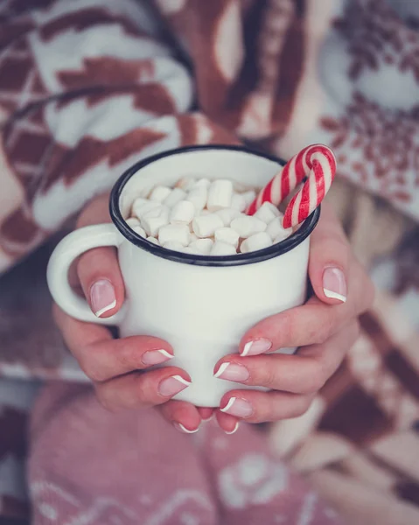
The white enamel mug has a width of 3.3 inches.
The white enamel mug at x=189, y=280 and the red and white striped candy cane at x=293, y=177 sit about 2.8 inches from each other.
